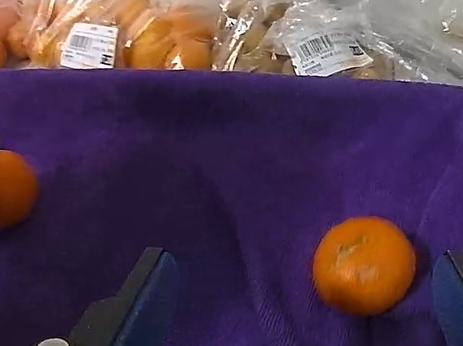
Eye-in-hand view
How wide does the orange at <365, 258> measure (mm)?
41mm
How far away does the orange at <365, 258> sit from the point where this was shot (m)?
0.179m
